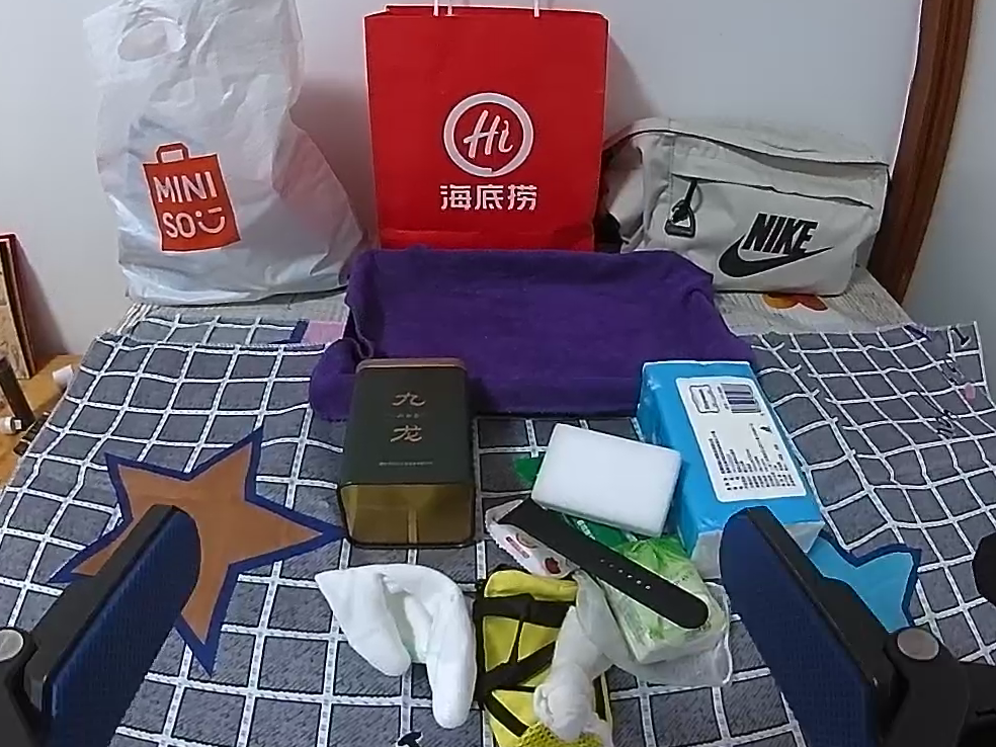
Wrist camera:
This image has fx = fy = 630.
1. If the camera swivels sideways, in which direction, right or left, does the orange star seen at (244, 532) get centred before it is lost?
Left.
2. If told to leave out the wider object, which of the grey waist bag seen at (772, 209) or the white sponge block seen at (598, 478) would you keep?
The white sponge block.
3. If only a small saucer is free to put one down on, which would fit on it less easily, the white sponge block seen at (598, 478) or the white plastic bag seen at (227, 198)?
The white plastic bag.
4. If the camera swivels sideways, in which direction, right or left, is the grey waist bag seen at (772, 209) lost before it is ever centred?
Left.
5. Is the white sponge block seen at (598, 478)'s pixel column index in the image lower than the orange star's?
No.
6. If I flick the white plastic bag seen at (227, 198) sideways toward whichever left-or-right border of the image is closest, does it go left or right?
Left.
